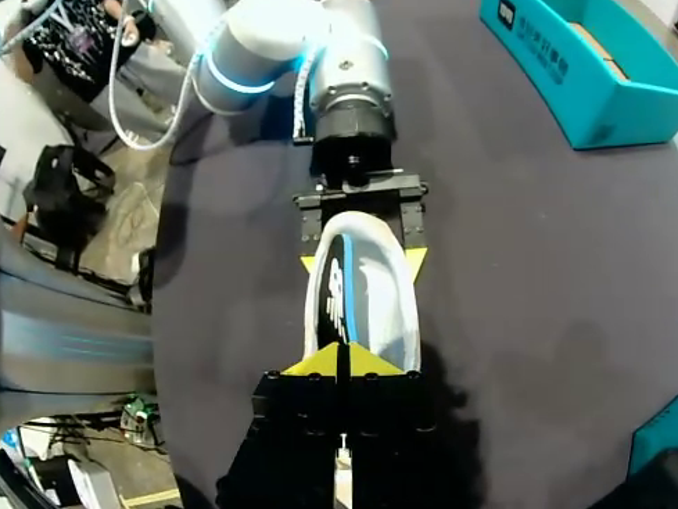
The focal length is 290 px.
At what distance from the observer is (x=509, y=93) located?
1.104ft

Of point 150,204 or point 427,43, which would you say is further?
point 150,204

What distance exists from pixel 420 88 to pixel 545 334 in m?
0.372

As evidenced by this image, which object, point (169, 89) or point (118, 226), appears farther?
point (118, 226)

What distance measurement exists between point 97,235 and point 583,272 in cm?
246.4

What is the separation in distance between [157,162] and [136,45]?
922 millimetres

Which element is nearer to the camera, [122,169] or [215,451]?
[215,451]

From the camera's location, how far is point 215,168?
1.357 feet

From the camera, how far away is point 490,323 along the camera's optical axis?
27.0 cm

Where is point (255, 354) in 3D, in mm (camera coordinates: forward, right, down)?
(318, -97, 117)

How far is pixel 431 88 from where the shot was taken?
36.7 centimetres

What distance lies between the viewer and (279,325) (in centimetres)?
32.2

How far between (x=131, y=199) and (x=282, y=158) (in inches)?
70.88

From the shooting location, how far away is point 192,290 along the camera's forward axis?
362 millimetres

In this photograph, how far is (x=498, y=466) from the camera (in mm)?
221

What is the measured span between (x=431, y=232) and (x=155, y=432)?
3.557 feet

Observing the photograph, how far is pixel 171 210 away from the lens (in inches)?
16.28

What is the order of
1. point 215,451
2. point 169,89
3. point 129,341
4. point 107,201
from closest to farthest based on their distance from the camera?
point 215,451 → point 129,341 → point 169,89 → point 107,201

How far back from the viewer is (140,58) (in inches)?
33.39

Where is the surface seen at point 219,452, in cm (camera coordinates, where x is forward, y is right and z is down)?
(29.0, -15.4, 25.8)

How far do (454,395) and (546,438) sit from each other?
0.136 meters

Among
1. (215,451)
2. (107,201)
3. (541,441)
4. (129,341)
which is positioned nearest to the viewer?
(541,441)

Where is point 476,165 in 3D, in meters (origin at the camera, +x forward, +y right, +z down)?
(0.320, 0.169, -0.108)
